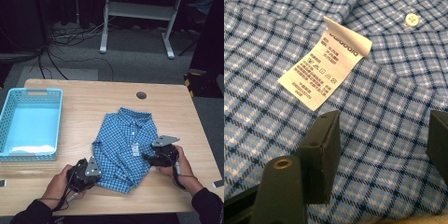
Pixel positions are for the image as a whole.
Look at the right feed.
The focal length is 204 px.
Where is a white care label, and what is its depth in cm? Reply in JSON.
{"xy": [324, 70], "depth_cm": 12.4}
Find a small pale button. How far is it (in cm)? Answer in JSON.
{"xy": [411, 19], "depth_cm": 15.3}
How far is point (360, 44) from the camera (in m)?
0.13
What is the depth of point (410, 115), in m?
0.12
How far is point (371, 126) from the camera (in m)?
0.11
